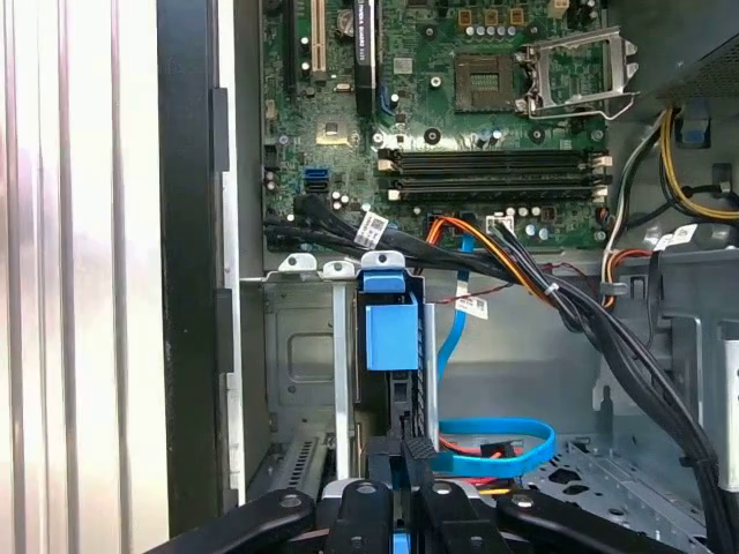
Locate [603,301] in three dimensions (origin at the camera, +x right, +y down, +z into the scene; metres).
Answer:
(0.160, 0.012, 0.308)

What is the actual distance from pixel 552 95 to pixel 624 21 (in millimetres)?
66

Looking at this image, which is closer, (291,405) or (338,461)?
(338,461)

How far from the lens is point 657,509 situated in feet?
0.77

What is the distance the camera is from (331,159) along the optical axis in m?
0.32

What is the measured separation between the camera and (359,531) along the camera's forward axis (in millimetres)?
95

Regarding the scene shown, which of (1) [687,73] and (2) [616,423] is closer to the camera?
(1) [687,73]

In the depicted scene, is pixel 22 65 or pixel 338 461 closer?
pixel 338 461

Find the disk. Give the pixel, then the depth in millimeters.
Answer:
(390, 330), 183 millimeters

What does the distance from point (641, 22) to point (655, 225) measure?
13.7 centimetres

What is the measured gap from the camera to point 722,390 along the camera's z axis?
0.601ft

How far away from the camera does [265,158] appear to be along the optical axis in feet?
1.02

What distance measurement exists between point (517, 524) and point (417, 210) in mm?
232

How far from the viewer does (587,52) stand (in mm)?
323

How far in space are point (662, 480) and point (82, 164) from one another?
0.45 meters

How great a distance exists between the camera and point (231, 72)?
0.567 ft

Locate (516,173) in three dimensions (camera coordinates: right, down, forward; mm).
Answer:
(105, -77, 320)

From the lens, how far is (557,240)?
12.81 inches
